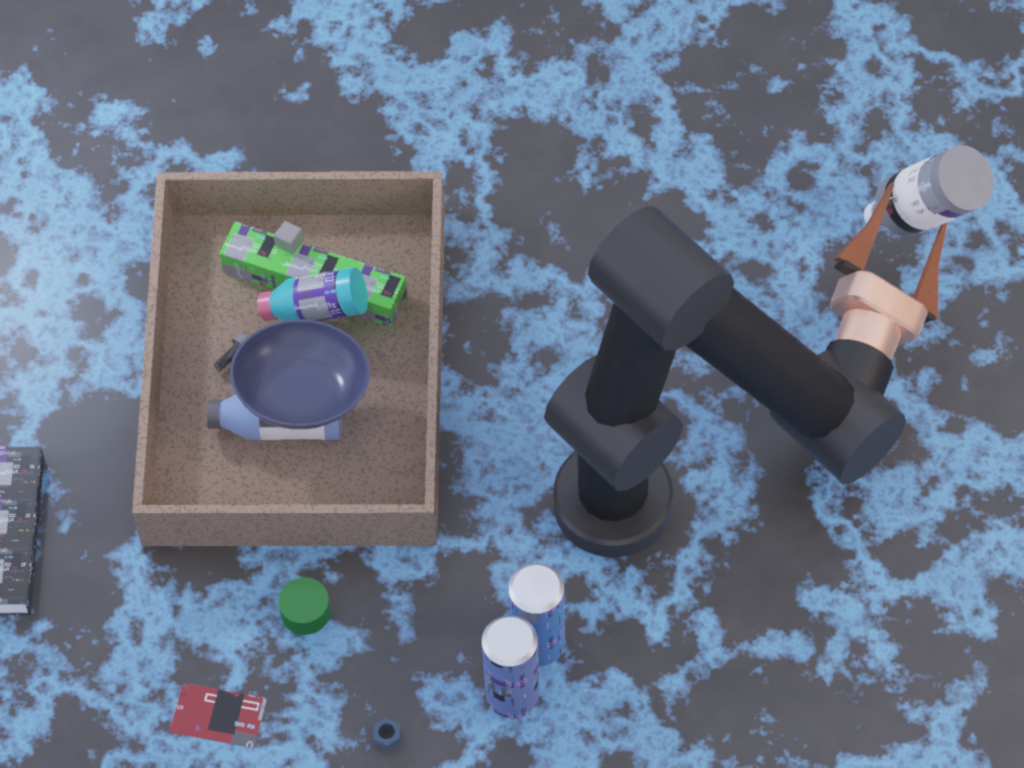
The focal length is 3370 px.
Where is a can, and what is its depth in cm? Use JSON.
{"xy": [540, 607], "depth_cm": 322.8}
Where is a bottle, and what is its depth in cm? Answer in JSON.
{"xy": [316, 297], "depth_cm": 346.5}
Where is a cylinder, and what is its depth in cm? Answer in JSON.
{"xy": [304, 606], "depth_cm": 335.0}
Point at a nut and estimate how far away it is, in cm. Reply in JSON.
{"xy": [383, 726], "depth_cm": 330.8}
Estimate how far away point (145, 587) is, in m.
3.396
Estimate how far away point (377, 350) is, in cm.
351.8
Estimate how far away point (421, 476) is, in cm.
344.6
